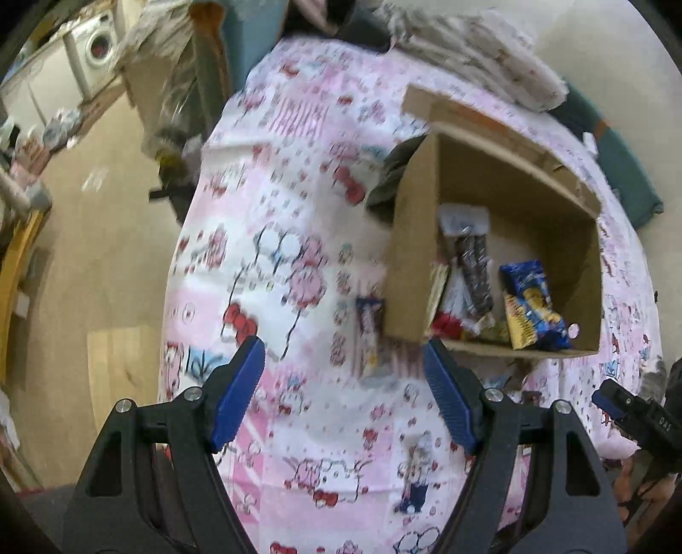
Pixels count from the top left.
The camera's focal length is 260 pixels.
What's the distance from my viewpoint to point (125,323), in centimeters? Format: JSON
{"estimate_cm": 59.9}
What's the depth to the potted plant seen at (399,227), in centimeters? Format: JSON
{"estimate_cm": null}
Point to an open cardboard box. Format: JSON
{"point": [409, 264]}
What's the z-distance of point (266,164) from the camera, in centimeters? Format: JSON
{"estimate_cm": 31.3}
Distance of the blue stick pack seen at (369,328) from the lens, in centimeters? Format: JSON
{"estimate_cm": 24.8}
